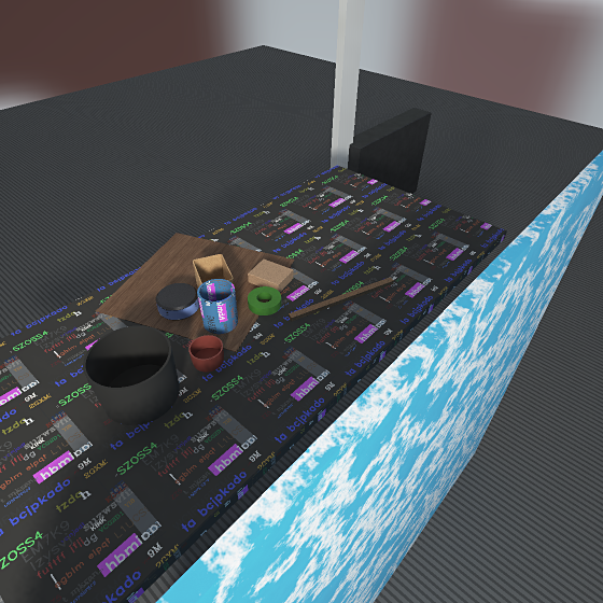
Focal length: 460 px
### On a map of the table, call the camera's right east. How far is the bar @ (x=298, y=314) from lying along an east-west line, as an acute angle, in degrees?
28

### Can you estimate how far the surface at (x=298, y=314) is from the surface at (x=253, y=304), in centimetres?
9.6

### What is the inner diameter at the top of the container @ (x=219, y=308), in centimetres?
6.3

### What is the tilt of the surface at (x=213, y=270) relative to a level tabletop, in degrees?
90

